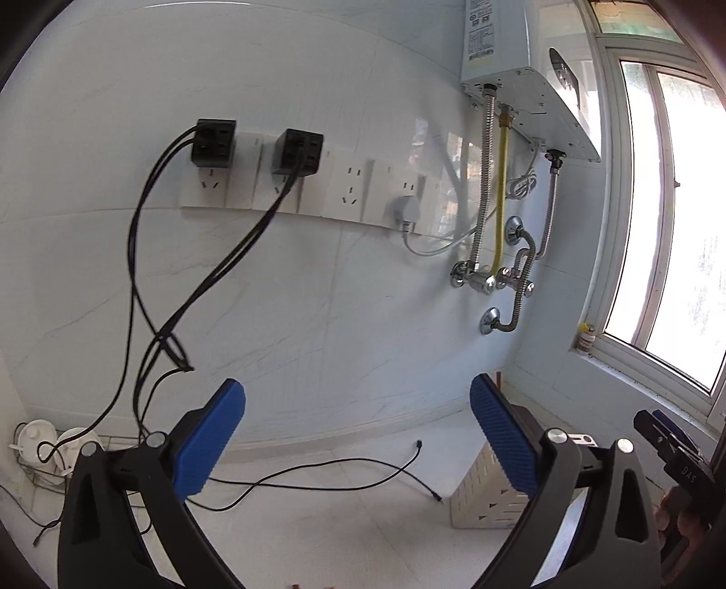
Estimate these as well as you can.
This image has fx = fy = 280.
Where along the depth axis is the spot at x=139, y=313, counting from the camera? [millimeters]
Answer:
267 millimeters.
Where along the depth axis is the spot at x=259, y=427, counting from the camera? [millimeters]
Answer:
405 millimeters.
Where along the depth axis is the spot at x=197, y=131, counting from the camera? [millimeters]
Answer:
176 millimeters.
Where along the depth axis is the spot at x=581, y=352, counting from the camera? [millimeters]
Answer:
555 millimeters.
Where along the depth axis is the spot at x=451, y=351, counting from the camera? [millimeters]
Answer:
555 millimeters.
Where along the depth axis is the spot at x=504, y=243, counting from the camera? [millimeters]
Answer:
516 millimeters.
